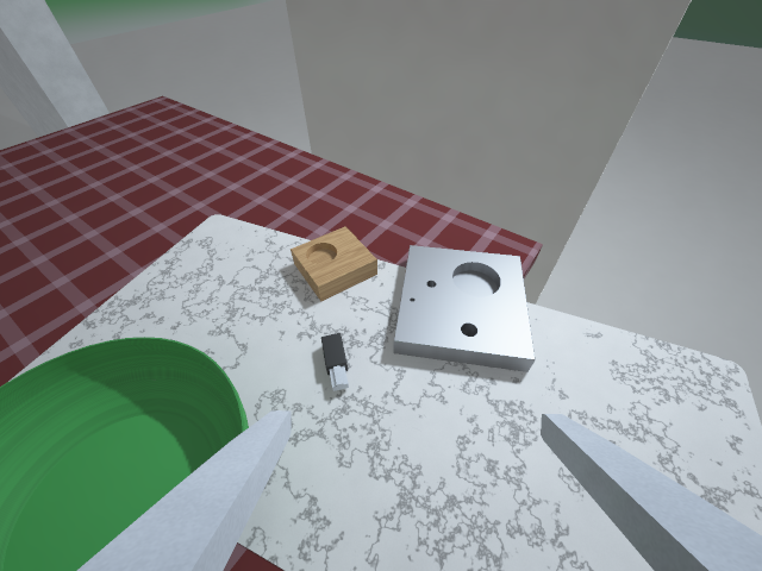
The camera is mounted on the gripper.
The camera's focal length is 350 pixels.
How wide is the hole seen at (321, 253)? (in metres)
0.03
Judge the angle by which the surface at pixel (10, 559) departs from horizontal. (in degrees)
1
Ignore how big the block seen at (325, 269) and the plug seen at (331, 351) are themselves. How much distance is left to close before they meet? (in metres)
0.05
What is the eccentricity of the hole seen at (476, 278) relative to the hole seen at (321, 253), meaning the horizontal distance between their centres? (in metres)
0.14
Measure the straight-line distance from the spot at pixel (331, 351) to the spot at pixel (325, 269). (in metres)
0.08
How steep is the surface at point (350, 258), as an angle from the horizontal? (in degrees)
0
